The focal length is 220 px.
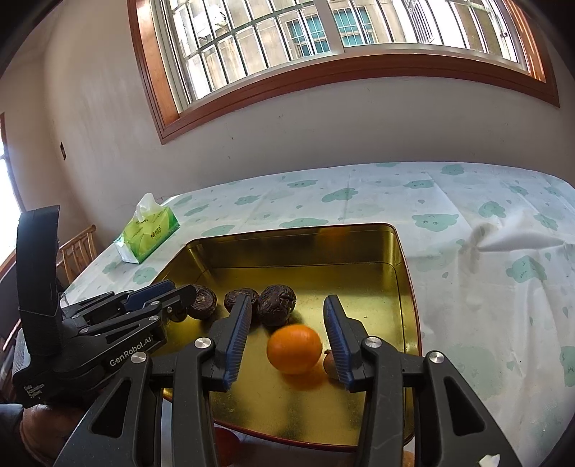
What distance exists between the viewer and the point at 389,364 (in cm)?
6.3

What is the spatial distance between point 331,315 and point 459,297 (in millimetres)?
137

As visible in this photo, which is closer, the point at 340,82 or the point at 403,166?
the point at 403,166

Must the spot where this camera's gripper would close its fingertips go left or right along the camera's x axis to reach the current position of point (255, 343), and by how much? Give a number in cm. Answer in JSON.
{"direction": "left", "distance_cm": 2.8}

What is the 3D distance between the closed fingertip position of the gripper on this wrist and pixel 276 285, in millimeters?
60

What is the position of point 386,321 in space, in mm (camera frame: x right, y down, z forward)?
(82, 63, 160)

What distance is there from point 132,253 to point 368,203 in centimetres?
43.7

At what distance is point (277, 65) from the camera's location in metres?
0.579

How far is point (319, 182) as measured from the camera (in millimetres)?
448

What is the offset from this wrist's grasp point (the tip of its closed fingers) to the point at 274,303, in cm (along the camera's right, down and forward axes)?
(-1.0, 1.1, 4.4)

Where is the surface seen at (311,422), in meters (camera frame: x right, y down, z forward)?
(0.016, 0.116, 0.109)

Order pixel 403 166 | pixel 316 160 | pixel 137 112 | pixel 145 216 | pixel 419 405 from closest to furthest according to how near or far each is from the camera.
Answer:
pixel 419 405 < pixel 145 216 < pixel 403 166 < pixel 316 160 < pixel 137 112

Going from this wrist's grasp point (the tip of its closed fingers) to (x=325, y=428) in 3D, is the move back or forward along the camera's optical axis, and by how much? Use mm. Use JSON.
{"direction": "back", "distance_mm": 26}

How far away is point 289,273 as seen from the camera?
0.240 metres

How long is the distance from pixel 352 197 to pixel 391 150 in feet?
0.977

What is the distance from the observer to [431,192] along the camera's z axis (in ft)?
0.999

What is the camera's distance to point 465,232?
0.637 ft

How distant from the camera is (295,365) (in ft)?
0.404

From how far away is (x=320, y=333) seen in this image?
170 millimetres

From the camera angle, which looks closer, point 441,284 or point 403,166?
point 441,284

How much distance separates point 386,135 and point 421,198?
0.303 metres

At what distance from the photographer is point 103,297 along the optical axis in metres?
0.149

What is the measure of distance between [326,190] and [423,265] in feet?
0.833

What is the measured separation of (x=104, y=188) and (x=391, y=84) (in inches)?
70.82

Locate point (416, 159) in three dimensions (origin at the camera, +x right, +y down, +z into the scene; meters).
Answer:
(0.358, -0.234, 0.502)

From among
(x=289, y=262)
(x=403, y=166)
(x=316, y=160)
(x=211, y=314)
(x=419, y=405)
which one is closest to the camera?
(x=419, y=405)
